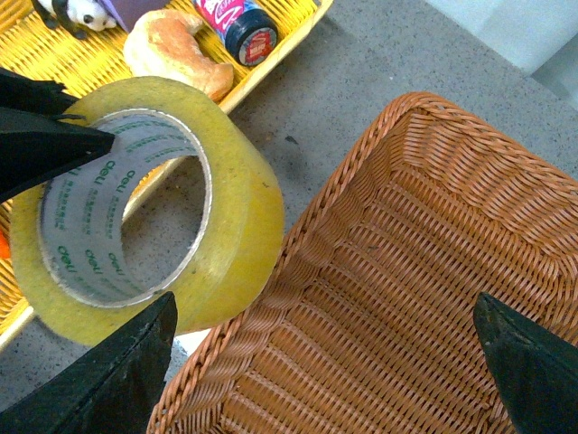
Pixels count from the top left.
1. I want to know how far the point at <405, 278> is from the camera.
30.1 centimetres.
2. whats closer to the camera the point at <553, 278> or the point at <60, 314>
The point at <60, 314>.
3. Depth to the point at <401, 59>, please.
35.7 centimetres.
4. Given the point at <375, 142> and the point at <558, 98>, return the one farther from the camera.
The point at <558, 98>.
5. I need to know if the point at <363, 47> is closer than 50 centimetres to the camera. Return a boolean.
True
